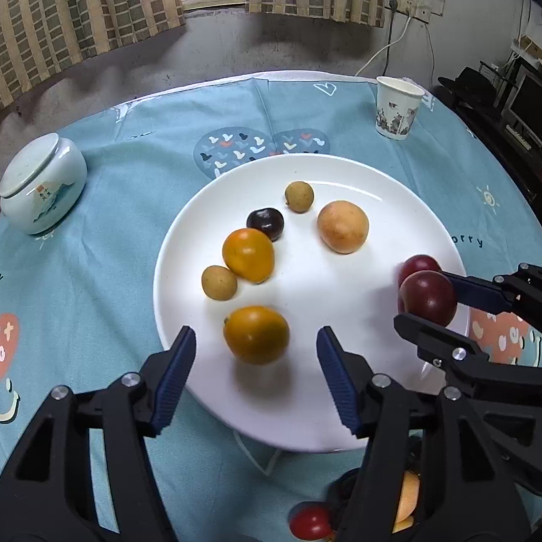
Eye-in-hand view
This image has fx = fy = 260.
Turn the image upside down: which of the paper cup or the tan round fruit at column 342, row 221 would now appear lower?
the paper cup

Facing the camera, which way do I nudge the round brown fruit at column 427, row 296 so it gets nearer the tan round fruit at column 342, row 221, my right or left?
right

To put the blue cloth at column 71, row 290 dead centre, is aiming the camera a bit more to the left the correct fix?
yes

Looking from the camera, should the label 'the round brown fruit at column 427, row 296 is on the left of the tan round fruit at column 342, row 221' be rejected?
yes

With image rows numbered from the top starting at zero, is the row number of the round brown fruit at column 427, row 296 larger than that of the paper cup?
yes

